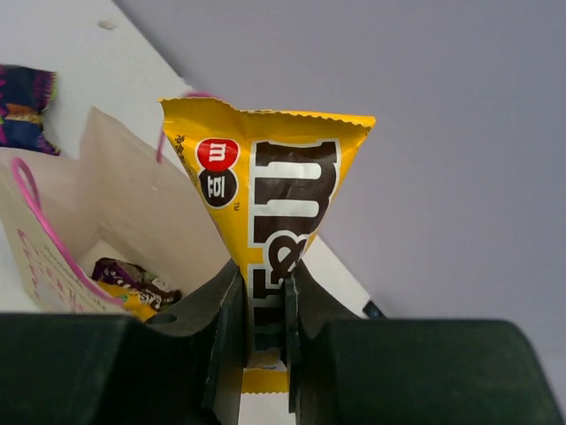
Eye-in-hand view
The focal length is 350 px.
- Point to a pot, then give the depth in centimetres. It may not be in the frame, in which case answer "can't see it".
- can't see it
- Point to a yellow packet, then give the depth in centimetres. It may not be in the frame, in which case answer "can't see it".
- (270, 208), 10.9cm
